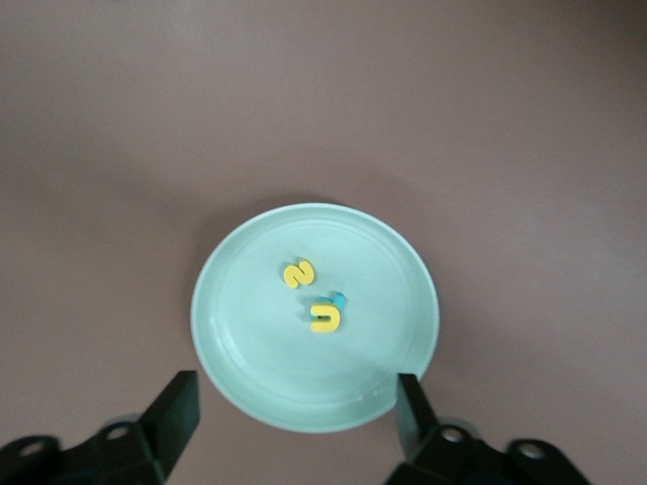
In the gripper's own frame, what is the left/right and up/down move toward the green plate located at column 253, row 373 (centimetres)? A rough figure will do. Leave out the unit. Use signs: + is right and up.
(-5, -8)
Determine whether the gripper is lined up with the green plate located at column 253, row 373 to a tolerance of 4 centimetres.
no
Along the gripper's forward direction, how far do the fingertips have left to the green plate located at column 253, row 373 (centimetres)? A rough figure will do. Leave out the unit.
17
